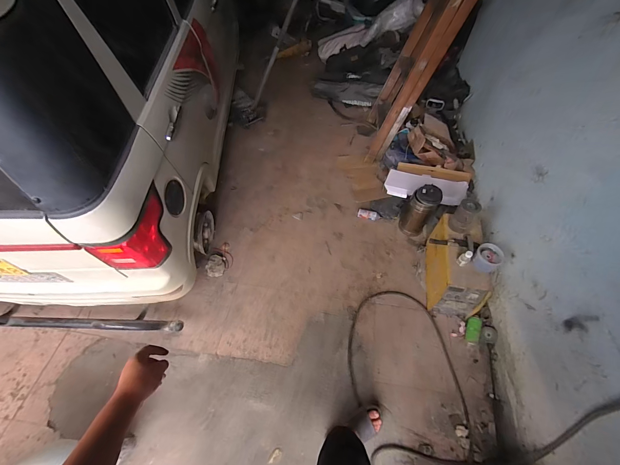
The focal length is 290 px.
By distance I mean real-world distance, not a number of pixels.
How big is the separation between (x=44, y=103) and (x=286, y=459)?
1.457m

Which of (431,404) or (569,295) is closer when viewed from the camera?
(569,295)

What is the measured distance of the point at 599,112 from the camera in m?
1.122

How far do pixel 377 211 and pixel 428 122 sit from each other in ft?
2.374

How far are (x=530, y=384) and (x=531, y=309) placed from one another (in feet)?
1.030

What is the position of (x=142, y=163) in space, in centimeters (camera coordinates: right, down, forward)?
(-56.8, -23.3, 97.5)

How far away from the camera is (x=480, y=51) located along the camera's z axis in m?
2.261

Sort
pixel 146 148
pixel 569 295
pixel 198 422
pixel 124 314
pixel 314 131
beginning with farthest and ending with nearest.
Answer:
pixel 314 131 → pixel 124 314 → pixel 198 422 → pixel 569 295 → pixel 146 148

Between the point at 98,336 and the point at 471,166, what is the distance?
2.544 metres

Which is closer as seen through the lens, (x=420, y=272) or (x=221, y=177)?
(x=420, y=272)

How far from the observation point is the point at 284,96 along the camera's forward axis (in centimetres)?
267.7

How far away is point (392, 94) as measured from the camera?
228.1cm

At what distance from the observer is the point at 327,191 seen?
2.154m

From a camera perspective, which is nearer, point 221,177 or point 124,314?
point 124,314

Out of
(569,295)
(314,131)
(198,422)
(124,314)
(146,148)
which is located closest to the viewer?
(146,148)

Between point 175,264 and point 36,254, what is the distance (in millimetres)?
457

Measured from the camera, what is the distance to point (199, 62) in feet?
4.807

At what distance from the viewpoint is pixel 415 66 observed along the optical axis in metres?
1.792

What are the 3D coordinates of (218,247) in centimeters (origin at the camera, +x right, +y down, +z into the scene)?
(-55.9, 9.3, 176.1)

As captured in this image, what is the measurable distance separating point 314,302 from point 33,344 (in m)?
1.409

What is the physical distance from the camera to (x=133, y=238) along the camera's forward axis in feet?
3.103

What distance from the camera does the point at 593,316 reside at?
1.007m

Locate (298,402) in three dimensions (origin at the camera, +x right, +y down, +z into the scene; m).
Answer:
(-0.051, 0.784, 1.321)
